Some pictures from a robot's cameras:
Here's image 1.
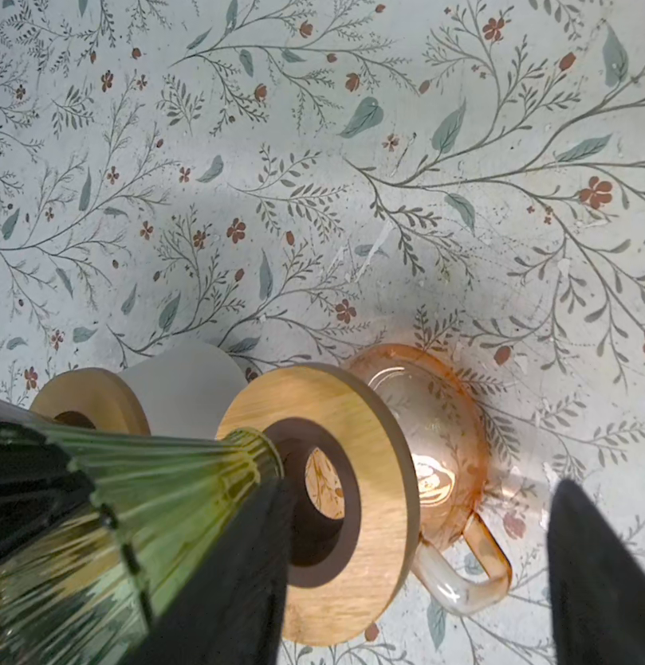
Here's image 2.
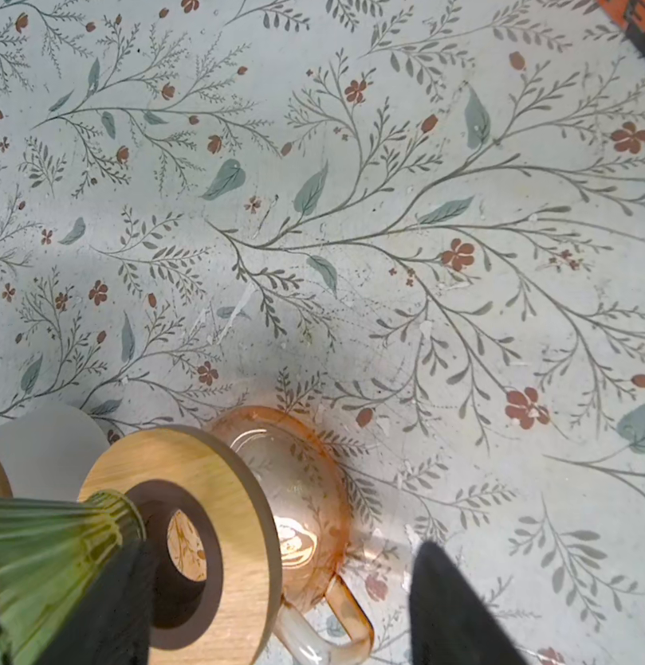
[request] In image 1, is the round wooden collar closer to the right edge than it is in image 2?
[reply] Yes
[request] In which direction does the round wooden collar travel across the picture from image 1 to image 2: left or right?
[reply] Left
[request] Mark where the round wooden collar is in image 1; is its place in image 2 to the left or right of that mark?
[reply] Left
